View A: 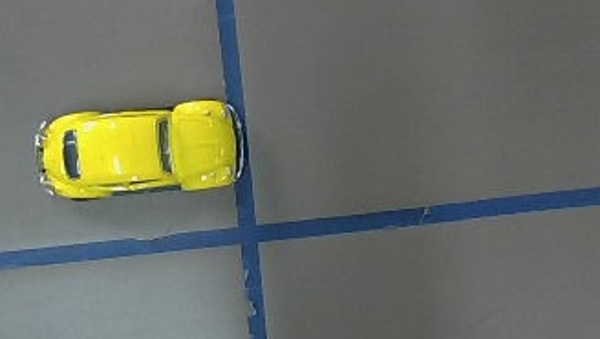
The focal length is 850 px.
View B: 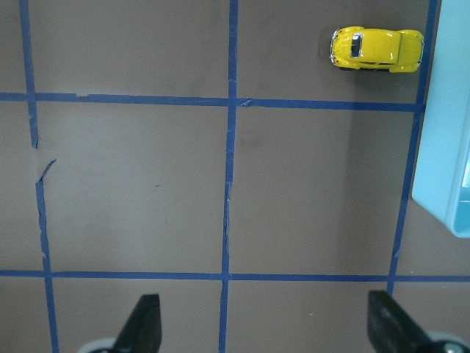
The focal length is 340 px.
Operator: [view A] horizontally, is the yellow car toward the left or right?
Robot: Left.
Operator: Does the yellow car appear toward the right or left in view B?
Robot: Right.
